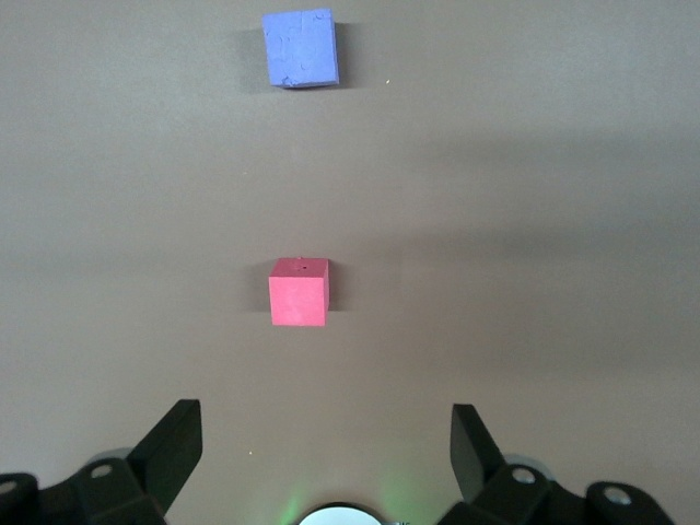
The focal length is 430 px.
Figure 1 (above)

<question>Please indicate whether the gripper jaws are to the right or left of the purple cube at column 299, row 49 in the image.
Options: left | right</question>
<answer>right</answer>
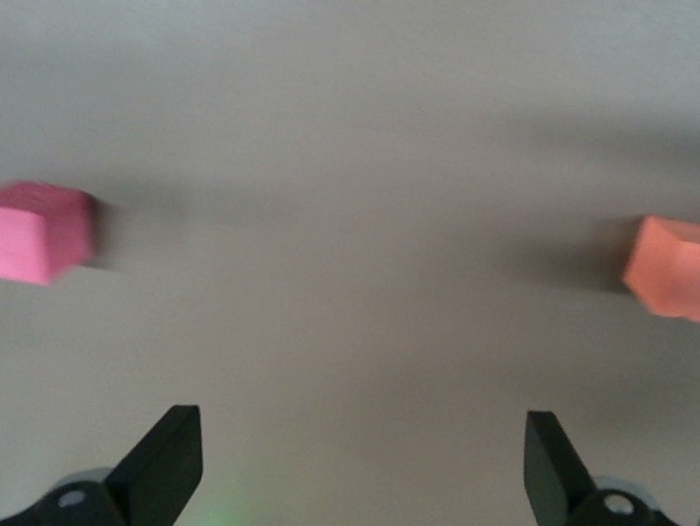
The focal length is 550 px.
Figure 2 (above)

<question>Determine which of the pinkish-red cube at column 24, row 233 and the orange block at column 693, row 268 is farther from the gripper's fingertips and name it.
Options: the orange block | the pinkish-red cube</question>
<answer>the pinkish-red cube</answer>
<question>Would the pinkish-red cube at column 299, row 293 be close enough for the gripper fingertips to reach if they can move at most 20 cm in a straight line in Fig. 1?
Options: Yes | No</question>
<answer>No</answer>
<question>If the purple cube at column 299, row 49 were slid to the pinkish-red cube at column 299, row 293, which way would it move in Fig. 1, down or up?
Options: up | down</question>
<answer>down</answer>
